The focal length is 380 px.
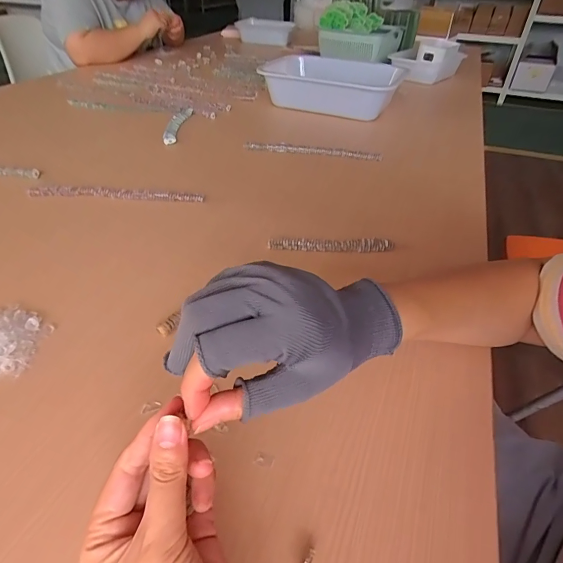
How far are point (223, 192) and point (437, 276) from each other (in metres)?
0.588

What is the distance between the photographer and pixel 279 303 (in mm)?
197

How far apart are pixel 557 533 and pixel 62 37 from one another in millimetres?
1574

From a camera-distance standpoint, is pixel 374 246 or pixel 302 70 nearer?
pixel 374 246

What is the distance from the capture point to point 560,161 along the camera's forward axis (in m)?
2.157

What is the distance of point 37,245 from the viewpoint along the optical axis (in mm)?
479

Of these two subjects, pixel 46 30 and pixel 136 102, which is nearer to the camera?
pixel 136 102

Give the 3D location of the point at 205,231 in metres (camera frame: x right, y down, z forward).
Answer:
(-0.101, -0.067, 0.511)

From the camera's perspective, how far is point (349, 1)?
110.3 cm

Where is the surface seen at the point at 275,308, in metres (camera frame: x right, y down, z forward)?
(-0.003, 0.014, 0.195)

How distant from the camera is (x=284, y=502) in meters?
0.255

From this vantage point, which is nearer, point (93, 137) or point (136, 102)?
point (93, 137)

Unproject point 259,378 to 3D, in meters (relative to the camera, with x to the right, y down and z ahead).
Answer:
(-0.012, 0.054, 0.212)

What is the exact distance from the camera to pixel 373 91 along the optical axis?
0.794 metres

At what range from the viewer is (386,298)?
267 mm

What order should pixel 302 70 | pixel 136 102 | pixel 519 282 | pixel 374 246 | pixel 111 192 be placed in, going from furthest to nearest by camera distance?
1. pixel 302 70
2. pixel 136 102
3. pixel 111 192
4. pixel 374 246
5. pixel 519 282

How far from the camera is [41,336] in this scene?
0.363m

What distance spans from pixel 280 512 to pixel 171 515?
0.097m

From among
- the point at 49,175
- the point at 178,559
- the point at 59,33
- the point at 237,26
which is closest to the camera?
the point at 178,559

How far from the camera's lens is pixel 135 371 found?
1.115ft

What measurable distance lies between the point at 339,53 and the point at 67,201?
3.459ft

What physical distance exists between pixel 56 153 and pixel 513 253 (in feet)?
3.809

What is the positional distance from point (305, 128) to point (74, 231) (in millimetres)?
645
